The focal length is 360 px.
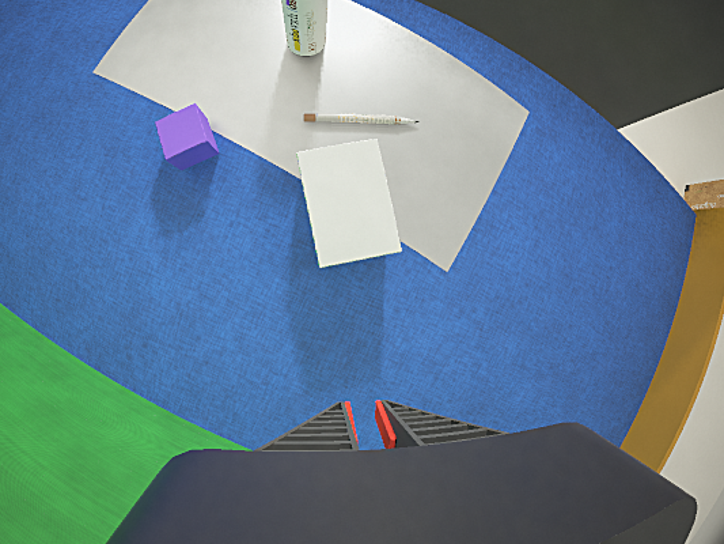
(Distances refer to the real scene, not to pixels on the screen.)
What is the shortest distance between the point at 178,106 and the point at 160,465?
0.446 m

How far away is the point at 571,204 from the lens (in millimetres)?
473

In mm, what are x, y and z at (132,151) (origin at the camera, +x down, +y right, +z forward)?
(-167, -303, 391)

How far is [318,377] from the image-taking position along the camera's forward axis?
0.434 m

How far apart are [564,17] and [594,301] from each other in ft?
2.232

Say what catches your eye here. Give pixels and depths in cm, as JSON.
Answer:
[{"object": "cube", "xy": [186, 138], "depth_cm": 35.0}, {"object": "can", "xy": [304, 8], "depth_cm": 30.9}, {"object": "box", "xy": [348, 203], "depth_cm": 34.6}, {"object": "marker", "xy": [355, 119], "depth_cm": 41.7}]

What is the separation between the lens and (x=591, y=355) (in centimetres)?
48.9

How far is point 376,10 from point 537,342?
532 mm

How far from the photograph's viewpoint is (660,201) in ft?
1.655

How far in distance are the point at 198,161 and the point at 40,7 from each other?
1.812 ft

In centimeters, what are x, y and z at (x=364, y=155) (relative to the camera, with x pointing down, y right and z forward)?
(-11.7, 0.4, 34.7)

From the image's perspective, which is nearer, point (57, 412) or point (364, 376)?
point (57, 412)

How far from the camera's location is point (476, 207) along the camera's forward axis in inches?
17.79

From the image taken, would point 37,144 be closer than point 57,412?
No

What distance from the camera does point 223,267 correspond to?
41.4cm

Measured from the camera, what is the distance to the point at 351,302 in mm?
436

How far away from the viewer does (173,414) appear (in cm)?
41.0
